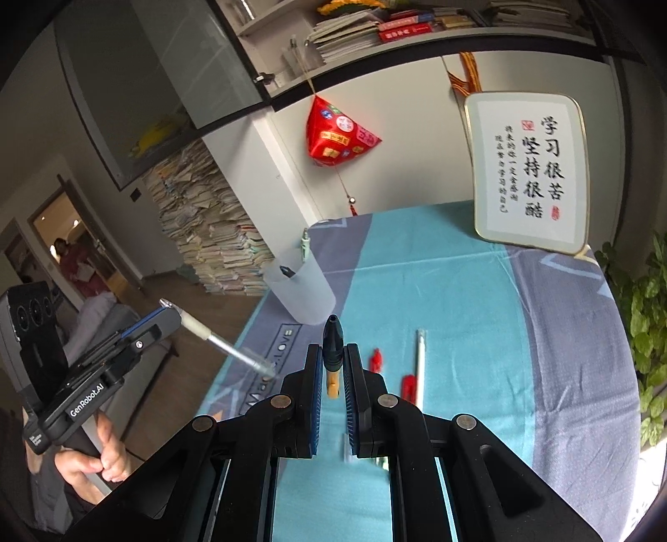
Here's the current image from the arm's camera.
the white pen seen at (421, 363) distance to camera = 10.2in
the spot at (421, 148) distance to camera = 22.8in
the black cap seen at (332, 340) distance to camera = 4.7in
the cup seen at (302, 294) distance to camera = 13.4in
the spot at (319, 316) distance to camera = 14.6in
